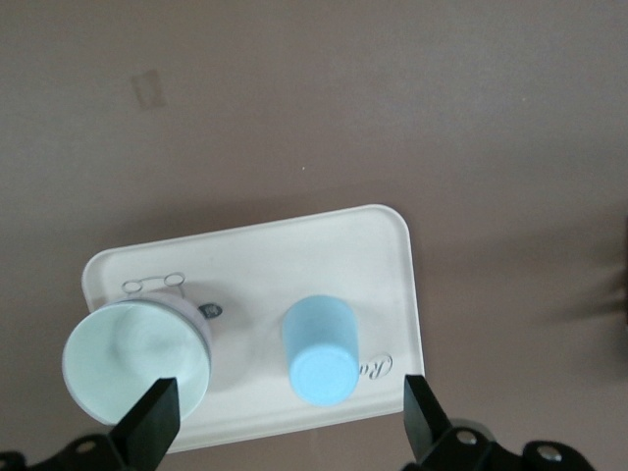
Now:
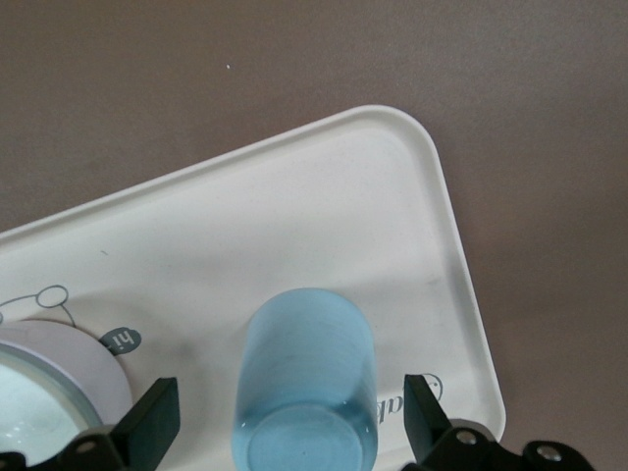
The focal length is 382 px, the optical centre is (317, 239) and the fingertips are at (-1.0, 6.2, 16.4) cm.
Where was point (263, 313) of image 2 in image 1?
[299, 306]
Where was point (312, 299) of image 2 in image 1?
[328, 302]
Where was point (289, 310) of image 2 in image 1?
[316, 306]
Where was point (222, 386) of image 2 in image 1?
[265, 344]
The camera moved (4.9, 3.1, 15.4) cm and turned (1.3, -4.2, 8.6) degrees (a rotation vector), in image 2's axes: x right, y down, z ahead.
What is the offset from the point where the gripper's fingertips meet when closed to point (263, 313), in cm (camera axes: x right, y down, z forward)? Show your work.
In image 1: (299, 306)
Lens distortion: small
Corrected for the turn = (299, 306) rotated by (-1.3, 4.2, -8.6) degrees = (338, 315)
Disparity in x = 338 - 263 = 75 px
Pixels from centre = 338 - 317 = 21 px
Depth = (focal length · move right - pixels from centre · move ahead) / disparity = (382 · 4.9 - 21 · 15.4) / 75 = (1871.8 - 323.4) / 75 = 1548.4 / 75 = 20.6 cm
Right of the camera = (x - centre x) · depth / focal length = (263 - 317) · 20.6 / 382 = -2.9 cm
Down from the camera = (y - centre y) · depth / focal length = (313 - 239) · 20.6 / 382 = 4.0 cm
Offset = (right, down, depth) - fingertips = (-2.9, 4.0, 20.6) - (-1.0, 6.2, 16.4) = (-1.9, -2.2, 4.2) cm
Between the fingers? no
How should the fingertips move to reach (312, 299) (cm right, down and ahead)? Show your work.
In image 1: (328, 302)
Lens distortion: small
Corrected for the turn = (328, 302) rotated by (-1.3, 4.2, -8.6) degrees = (366, 307)
Disparity in x = 366 - 312 = 54 px
Pixels from centre = 366 - 317 = 49 px
Depth = (focal length · move right - pixels from centre · move ahead) / disparity = (382 · 4.9 - 49 · 15.4) / 54 = (1871.8 - 754.6) / 54 = 1117.2 / 54 = 20.7 cm
Right of the camera = (x - centre x) · depth / focal length = (312 - 317) · 20.7 / 382 = -0.3 cm
Down from the camera = (y - centre y) · depth / focal length = (299 - 239) · 20.7 / 382 = 3.3 cm
Offset = (right, down, depth) - fingertips = (-0.3, 3.3, 20.7) - (-1.0, 6.2, 16.4) = (0.7, -2.9, 4.3) cm
Between the fingers? no
